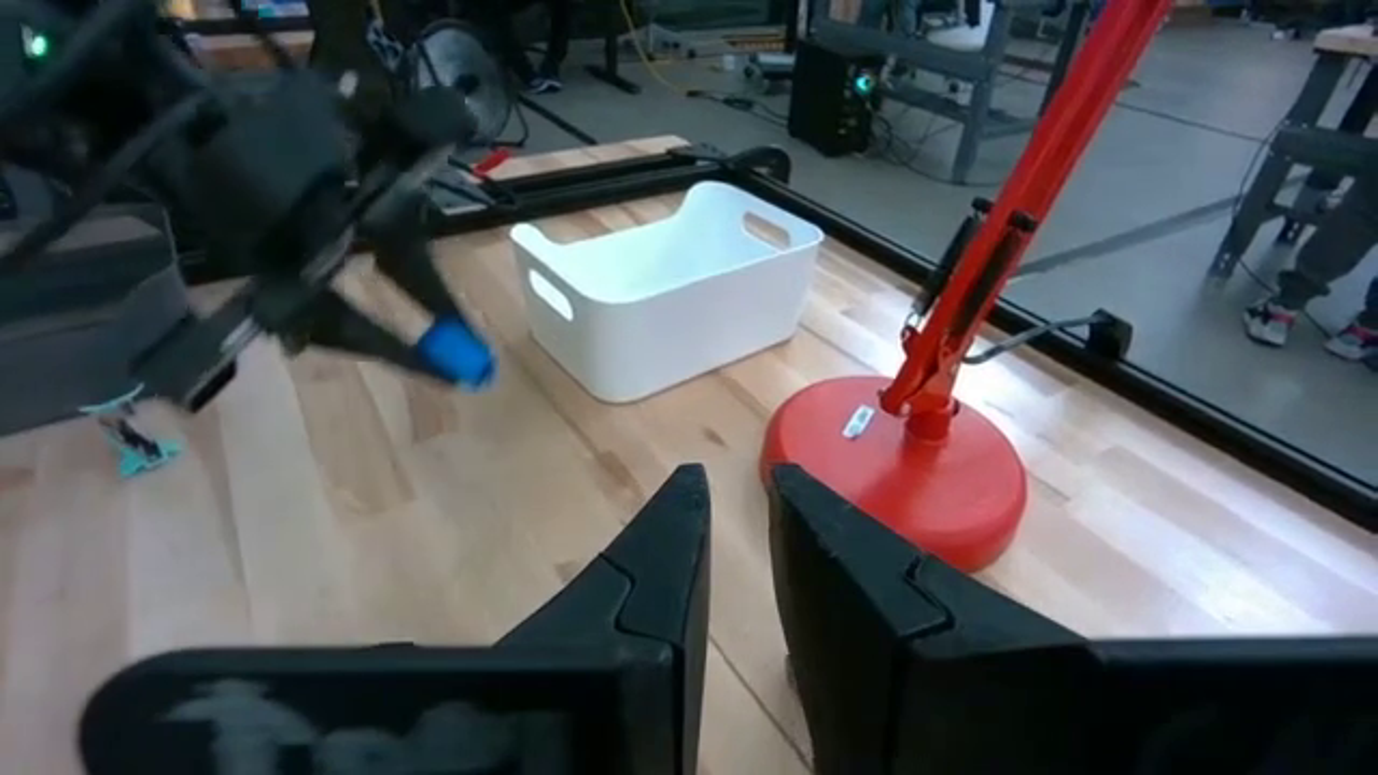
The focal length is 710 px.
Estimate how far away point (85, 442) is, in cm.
41.4
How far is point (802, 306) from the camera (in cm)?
52.4
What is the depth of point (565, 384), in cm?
48.0
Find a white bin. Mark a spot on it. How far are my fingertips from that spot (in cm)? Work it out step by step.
Where the fingertips would meet: at (753, 503), depth ≈ 10.9 cm
White bin: at (662, 298), depth ≈ 42.5 cm
Ahead = object depth - fingertip depth = 42.5 - 10.9 = 31.6 cm
Right of the fingertips ≈ -2.4 cm
Down from the fingertips ≈ -7.0 cm
Straight-line distance = sqrt(ahead^2 + right^2 + down^2) = sqrt(31.6^2 + (-2.4)^2 + (-7.0)^2) = 32.5 cm
